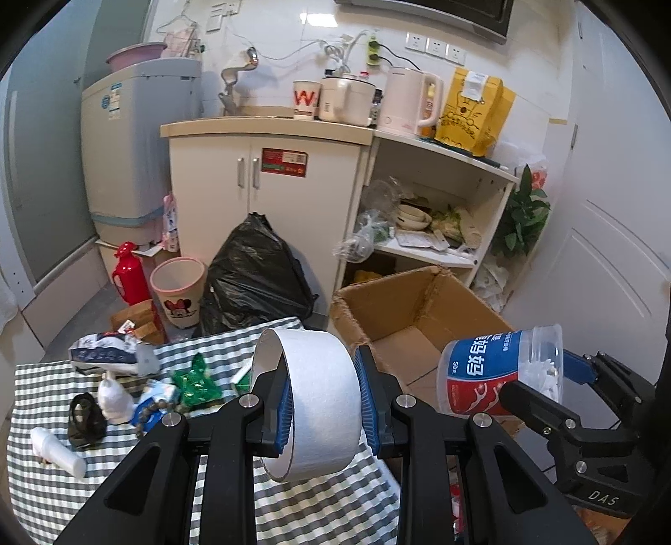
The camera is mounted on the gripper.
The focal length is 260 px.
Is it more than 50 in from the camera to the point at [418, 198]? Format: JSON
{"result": false}
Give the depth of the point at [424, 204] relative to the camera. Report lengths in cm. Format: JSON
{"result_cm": 100.3}
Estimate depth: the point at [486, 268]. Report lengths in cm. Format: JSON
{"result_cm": 97.6}
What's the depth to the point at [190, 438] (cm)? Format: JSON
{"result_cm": 6.3}
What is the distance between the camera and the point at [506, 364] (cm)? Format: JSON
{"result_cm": 11.6}
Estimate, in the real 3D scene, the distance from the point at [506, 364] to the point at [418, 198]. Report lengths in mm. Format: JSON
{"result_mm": 1059}
